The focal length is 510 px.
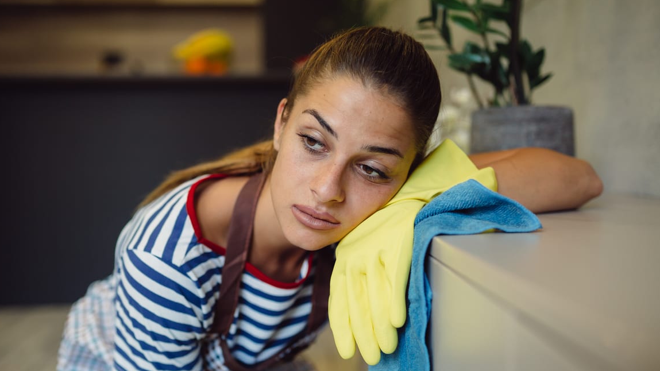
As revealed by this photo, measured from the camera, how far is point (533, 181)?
668mm

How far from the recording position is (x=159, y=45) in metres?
3.49

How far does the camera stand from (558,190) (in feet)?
2.23

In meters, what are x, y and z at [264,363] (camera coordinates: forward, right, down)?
(0.88, -0.11, 0.31)

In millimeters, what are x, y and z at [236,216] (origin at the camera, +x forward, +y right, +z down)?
(760, -140, 47)

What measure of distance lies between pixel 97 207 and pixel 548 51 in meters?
1.86

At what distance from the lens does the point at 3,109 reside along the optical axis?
2124 millimetres

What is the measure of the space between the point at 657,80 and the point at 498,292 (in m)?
0.75

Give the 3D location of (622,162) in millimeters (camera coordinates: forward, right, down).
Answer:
(975, 559, -44)

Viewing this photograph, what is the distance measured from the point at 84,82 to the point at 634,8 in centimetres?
197

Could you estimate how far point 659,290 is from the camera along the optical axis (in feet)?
1.00

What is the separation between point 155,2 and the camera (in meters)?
3.30

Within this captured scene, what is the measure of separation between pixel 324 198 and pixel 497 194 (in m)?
0.19

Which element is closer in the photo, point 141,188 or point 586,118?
point 586,118

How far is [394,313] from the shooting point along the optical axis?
0.47m

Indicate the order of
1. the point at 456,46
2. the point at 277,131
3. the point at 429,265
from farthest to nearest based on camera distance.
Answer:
1. the point at 456,46
2. the point at 277,131
3. the point at 429,265

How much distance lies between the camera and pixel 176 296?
69 cm

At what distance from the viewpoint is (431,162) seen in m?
0.68

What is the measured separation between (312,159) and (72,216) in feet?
6.26

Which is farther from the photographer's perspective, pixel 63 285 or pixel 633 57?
pixel 63 285

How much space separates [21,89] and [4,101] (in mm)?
90

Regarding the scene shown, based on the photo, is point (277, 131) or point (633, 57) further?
point (633, 57)

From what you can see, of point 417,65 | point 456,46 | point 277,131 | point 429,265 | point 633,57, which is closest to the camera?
point 429,265
